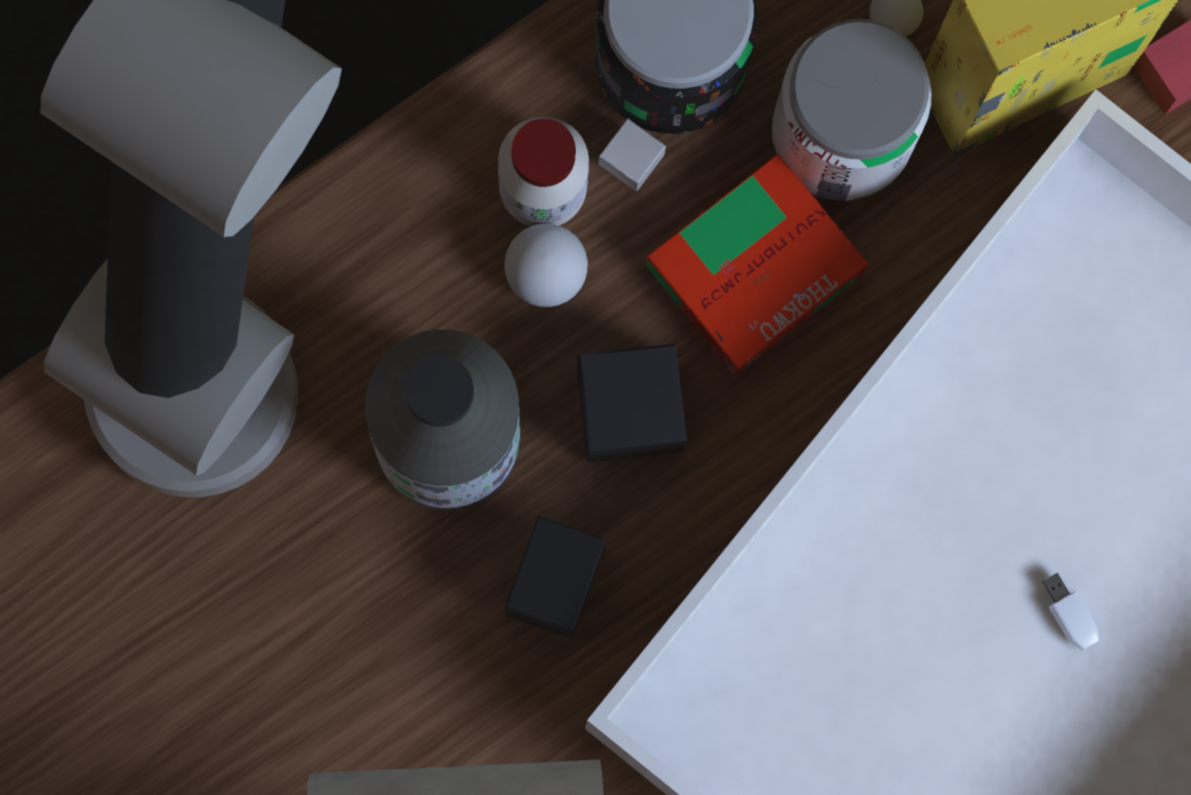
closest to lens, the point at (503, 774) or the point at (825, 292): the point at (503, 774)
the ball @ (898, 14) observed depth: 196 centimeters
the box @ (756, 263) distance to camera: 194 centimeters
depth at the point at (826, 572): 195 centimeters
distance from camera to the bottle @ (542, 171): 188 centimeters
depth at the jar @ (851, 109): 187 centimeters
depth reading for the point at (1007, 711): 194 centimeters
